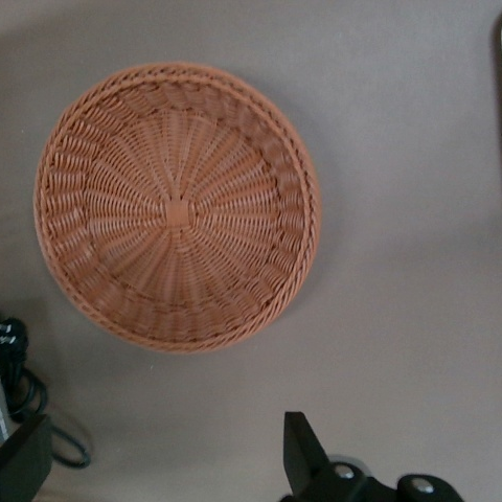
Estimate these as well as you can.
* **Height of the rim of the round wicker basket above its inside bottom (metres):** 0.045 meters
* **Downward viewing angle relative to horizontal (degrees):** 77°
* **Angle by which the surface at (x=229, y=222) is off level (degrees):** 2°
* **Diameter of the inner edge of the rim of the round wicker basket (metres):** 0.276 meters
